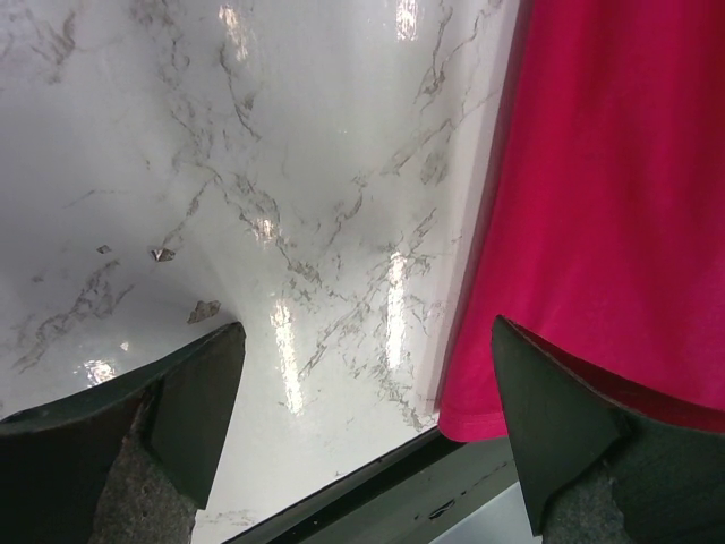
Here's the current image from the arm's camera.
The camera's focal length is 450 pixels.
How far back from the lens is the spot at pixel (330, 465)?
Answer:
roughly 9.0 inches
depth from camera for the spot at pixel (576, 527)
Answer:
roughly 3.5 inches
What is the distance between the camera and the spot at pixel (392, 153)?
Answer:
roughly 5.8 inches
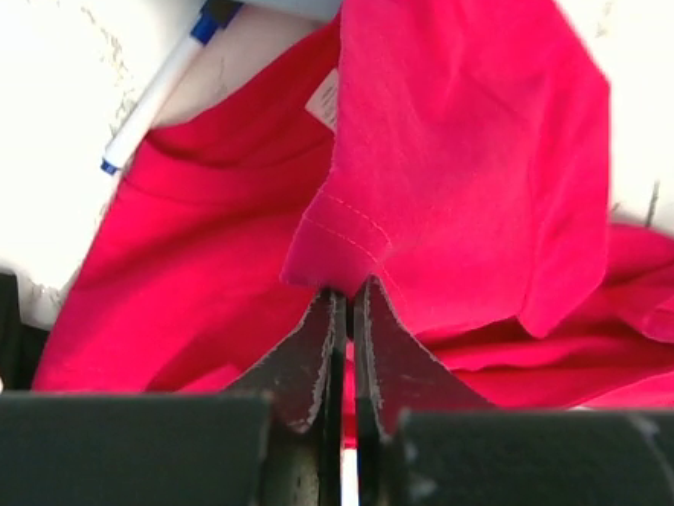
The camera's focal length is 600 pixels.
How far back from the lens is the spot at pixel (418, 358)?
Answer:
roughly 3.6 inches
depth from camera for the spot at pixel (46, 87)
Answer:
roughly 10.0 inches
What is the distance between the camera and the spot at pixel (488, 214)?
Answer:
roughly 10.2 inches
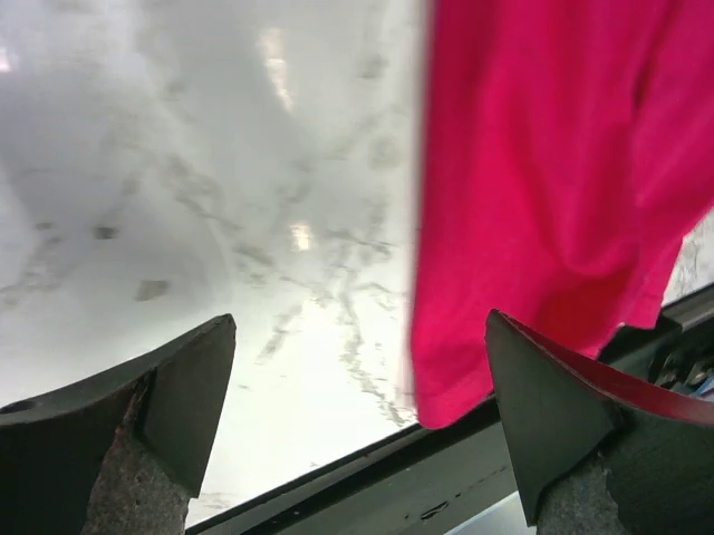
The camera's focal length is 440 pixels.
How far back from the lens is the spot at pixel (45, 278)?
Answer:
roughly 5.1 inches
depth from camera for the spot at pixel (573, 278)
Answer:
roughly 8.9 inches
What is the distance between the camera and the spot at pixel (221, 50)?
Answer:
roughly 4.8 inches
